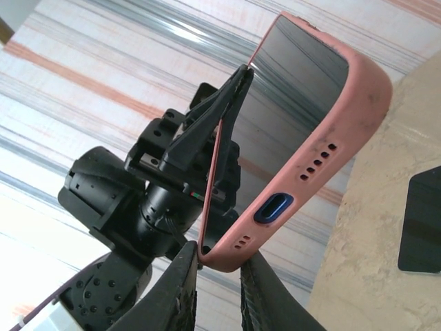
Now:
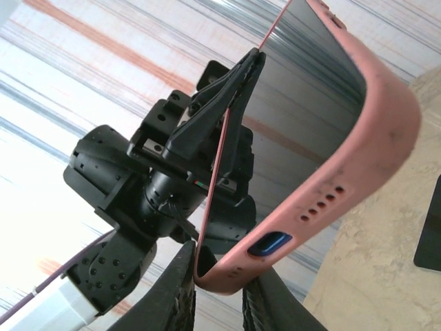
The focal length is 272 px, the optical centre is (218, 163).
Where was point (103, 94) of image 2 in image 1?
[83, 131]
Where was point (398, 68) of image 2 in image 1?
hidden
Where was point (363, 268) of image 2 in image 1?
[353, 280]
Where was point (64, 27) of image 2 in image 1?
[43, 71]
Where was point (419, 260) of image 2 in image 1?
[403, 264]
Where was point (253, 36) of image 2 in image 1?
[226, 67]
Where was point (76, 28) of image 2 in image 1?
[56, 71]
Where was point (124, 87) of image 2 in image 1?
[104, 122]
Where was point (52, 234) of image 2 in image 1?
[33, 278]
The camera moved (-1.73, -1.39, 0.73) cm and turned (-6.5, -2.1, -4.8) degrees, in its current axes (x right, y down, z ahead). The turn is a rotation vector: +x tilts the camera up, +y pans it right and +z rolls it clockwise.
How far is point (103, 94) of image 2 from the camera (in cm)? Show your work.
Same point in image 1: (83, 131)
Lens distortion: small
With the camera's turn undone = (83, 131) rotated by (6.5, 2.1, 4.8) degrees = (97, 89)
Shift in x = 97 − 103 = -6 px, too small to triangulate
Estimated depth ≈ 66.5 cm
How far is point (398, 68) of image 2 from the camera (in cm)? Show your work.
Same point in image 1: hidden, so can't triangulate
Estimated depth ≈ 63.3 cm
